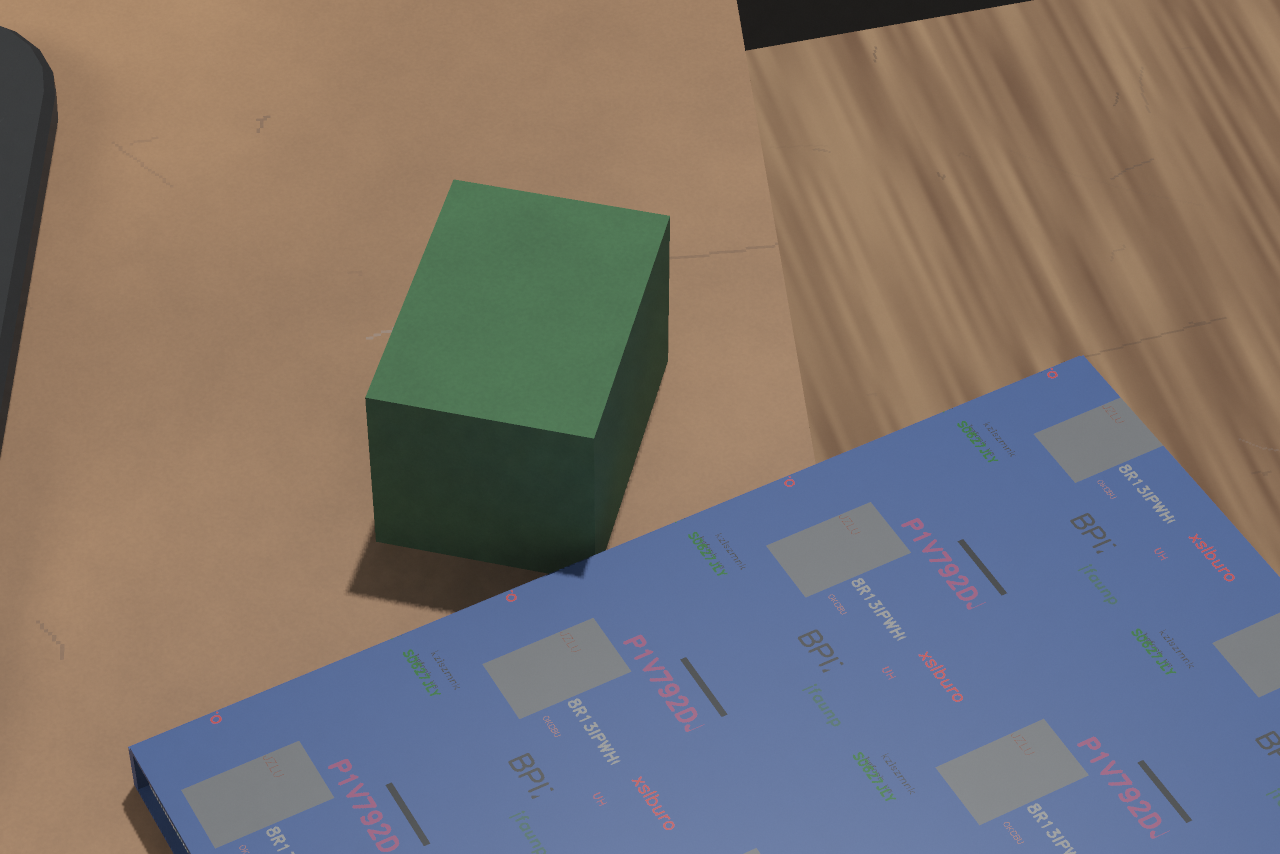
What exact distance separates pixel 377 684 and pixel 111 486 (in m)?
0.08

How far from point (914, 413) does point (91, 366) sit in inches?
6.24

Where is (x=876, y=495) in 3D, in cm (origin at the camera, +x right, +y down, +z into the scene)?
(4.3, 1.2, 65.9)

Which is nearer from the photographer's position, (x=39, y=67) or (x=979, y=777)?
(x=979, y=777)

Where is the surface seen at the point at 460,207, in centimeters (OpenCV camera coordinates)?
(-3.3, -4.1, 67.2)

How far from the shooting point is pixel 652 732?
2.039 ft

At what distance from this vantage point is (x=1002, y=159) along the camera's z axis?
29.09 inches

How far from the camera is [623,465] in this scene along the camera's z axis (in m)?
0.67

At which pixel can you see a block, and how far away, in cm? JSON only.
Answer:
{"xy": [519, 378], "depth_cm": 64.2}

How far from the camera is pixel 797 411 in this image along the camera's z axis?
2.263 feet

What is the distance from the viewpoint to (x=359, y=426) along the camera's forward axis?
687mm

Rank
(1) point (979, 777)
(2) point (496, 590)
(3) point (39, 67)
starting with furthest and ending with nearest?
(3) point (39, 67), (2) point (496, 590), (1) point (979, 777)

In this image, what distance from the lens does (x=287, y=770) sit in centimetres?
61.6

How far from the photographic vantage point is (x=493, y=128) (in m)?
0.74

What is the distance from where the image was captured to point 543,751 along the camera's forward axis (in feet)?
2.03

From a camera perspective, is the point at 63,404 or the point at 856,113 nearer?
the point at 63,404

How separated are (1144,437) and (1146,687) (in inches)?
2.35
